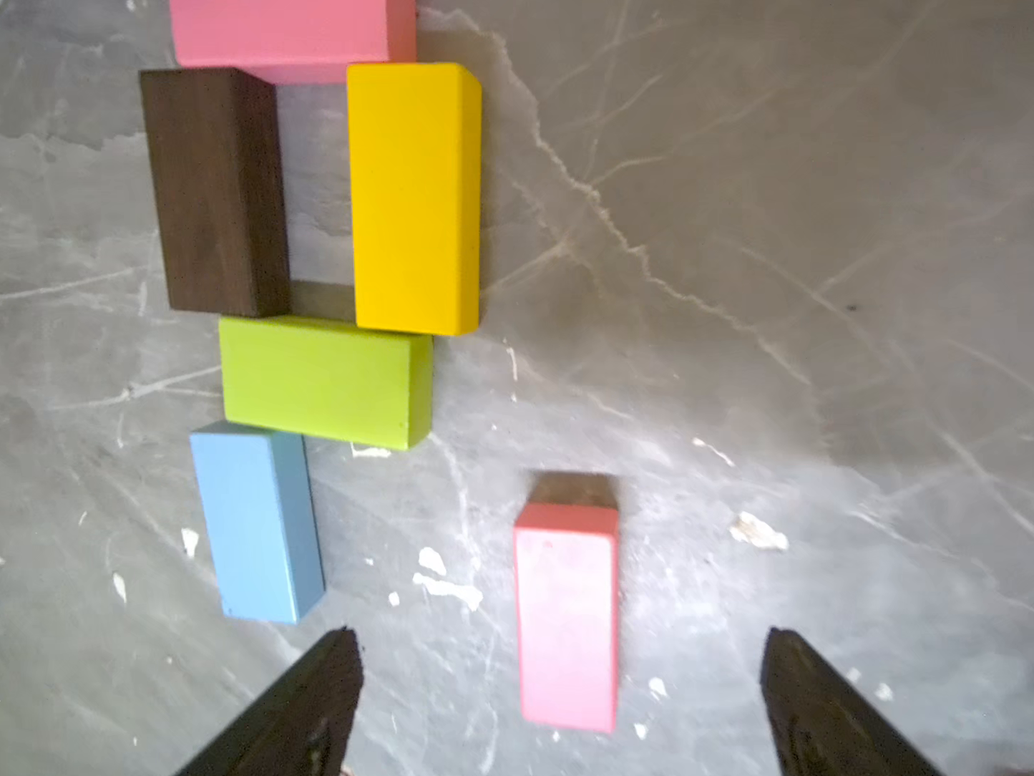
Give your best guess for how wide the loose pink block near (567, 620) is.
=> 2.8 cm
What's the depth to the blue block near (257, 523)?
=> 15.1 cm
The loose pink block near (567, 620), length end to end?
=> 6.3 cm
Quick question, how long is the blue block near (257, 523)?
=> 6.2 cm
Let me know the depth of the loose pink block near (567, 620).
=> 13.7 cm
